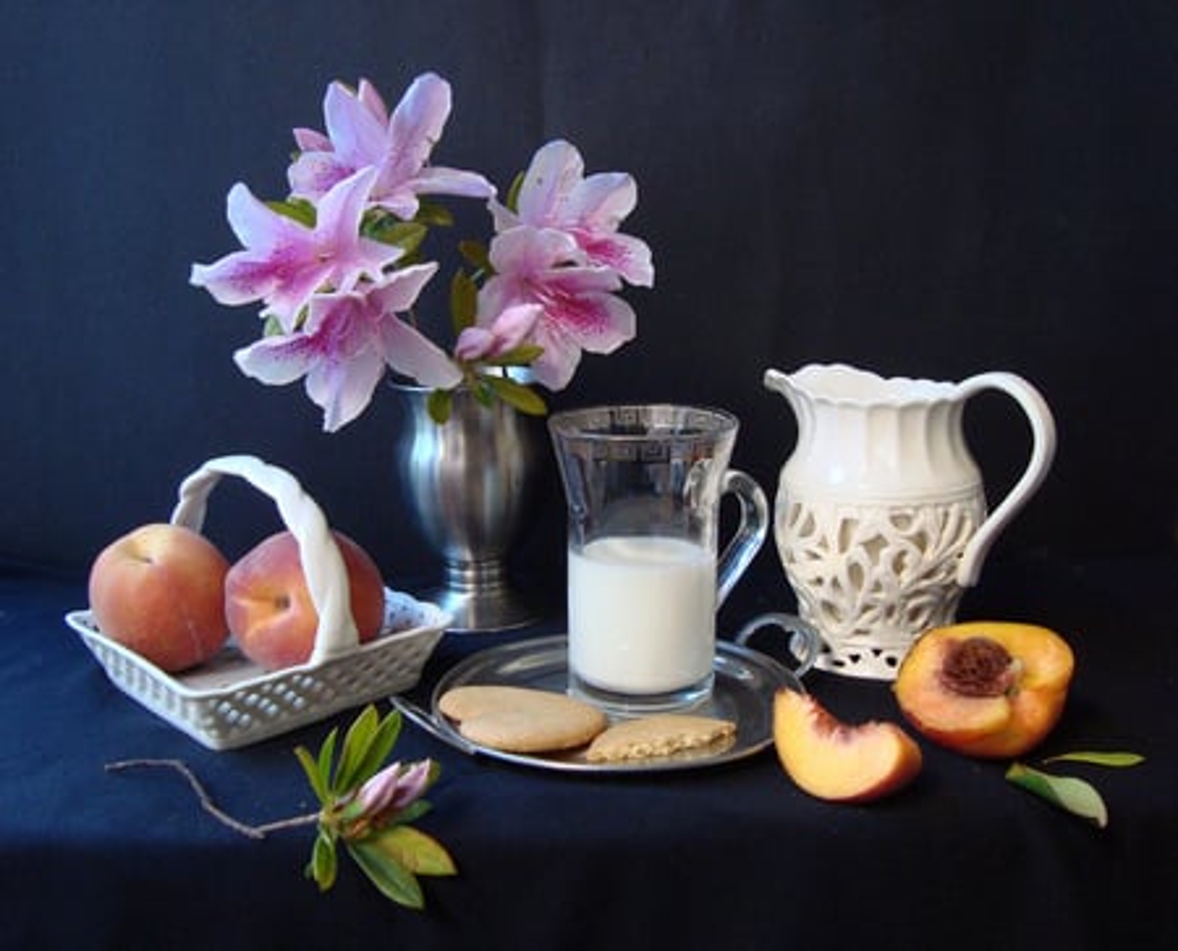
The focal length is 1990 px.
Q1. Now find how far the white ceramic basket at pixel x=286, y=692 is from the white ceramic pitcher at pixel x=888, y=506.
A1. 0.271 m

Q2. Now find how far the glass of milk at pixel x=650, y=548 is from the halved peach at pixel x=985, y=685.
A2. 0.152 m

Q3. Now find how far the metal vase at pixel x=469, y=501 is from the silver tray at pixel x=551, y=671.
A3. 0.097 m

Q4. Estimate the halved peach at pixel x=985, y=685's real width, not how big it looks in the image.
A4. 0.069 m

Q5. Actual length of the silver tray at pixel x=551, y=671, please.
A5. 0.180 m

Q6. I'm curious how wide the glass of milk at pixel x=650, y=548 is.
A6. 0.078 m

